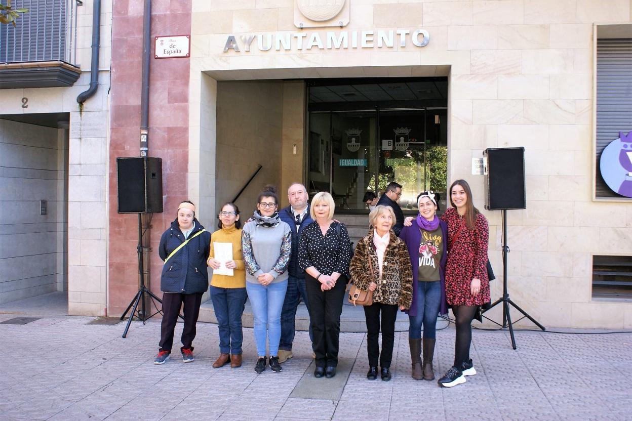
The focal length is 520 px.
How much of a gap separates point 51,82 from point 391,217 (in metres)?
5.76

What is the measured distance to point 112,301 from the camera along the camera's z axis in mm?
7625

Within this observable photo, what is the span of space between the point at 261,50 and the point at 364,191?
565 cm

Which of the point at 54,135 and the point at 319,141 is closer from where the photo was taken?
the point at 54,135

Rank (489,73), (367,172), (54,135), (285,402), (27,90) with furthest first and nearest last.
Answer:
(367,172)
(54,135)
(27,90)
(489,73)
(285,402)

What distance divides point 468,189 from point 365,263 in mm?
1158

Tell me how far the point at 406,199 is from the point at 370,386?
775 centimetres

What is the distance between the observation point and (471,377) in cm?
494

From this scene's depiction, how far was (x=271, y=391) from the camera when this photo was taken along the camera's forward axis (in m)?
4.63

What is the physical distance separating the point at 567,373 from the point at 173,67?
247 inches

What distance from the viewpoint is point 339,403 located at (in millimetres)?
4348

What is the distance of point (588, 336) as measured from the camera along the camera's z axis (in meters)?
6.37

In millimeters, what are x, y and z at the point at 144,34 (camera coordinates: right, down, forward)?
(-2451, -2517, 7449)

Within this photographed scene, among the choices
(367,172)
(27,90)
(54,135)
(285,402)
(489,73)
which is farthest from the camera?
(367,172)

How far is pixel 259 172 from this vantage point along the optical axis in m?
10.8

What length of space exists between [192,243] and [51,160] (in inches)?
222

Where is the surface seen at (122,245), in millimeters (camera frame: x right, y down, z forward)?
(-2821, 513, 7586)

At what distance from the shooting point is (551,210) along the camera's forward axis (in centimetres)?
674

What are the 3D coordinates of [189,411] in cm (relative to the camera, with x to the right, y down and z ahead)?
(-102, 162, 420)

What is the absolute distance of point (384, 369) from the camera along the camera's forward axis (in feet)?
16.0

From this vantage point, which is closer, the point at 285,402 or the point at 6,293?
the point at 285,402

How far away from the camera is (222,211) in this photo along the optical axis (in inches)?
209

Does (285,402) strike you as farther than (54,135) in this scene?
No
